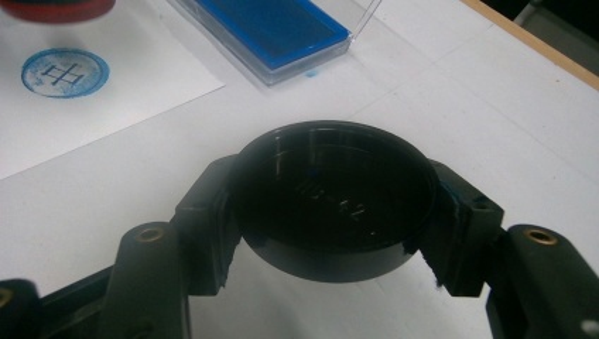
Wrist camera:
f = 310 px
### From the camera's viewpoint, is the point at (113, 151) closer in than the point at (546, 30)?
Yes.

### Please determine how far apart the point at (557, 130) and the point at (356, 71) are. A rough figure will do.
18 cm.

### Pick the nearer of the point at (557, 130) and the point at (311, 212).
The point at (311, 212).

### The point at (356, 71) farther than the point at (26, 115) by? A rough figure will do.
9 cm.

### Camera-to-point at (408, 250) range? A rough figure will do.
8 cm.

### Give the 3D distance separating the point at (113, 151) and the point at (26, 115). A rough figure will do.
5 cm.

